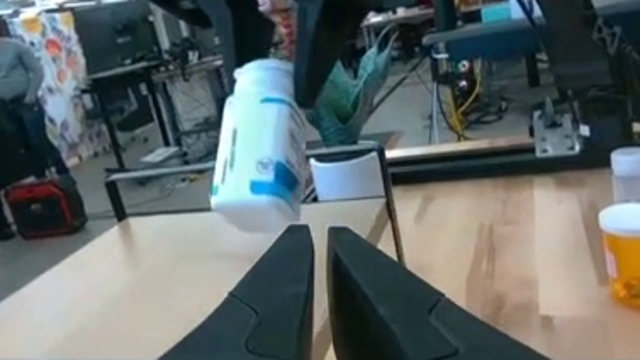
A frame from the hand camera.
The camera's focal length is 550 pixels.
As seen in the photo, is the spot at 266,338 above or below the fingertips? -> below
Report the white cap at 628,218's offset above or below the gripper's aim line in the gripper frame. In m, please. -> 0.103 down
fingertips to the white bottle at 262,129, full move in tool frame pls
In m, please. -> 0.014 to the left, 0.020 down and 0.142 forward
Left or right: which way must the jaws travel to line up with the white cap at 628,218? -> right
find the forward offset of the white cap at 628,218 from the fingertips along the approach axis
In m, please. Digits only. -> 0.218
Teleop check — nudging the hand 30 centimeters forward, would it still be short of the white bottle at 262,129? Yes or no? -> no
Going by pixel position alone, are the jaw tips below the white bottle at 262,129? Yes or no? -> yes
